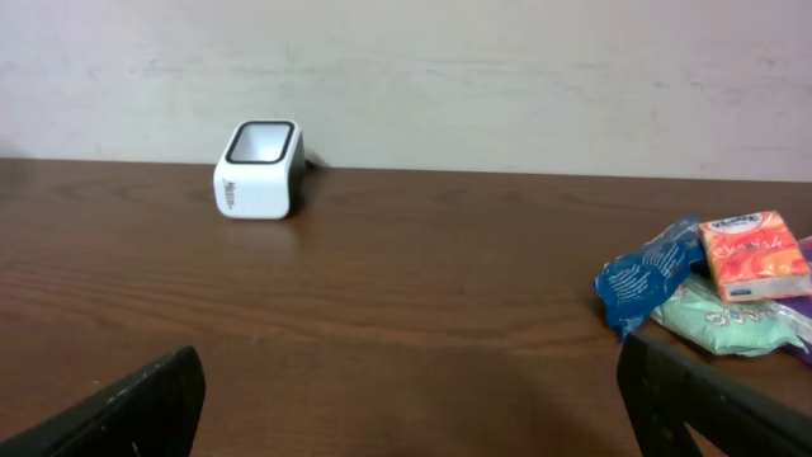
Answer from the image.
Are my fingertips within 20 cm of the scanner? no
In this picture, the blue packet is left of the gripper or right? right
Straight-line distance, gripper fingertips to the orange pack? [centimetres] Number only. 35.9
Along the approach axis only, how far from the fingertips to the blue packet? [centimetres] Number only. 19.9
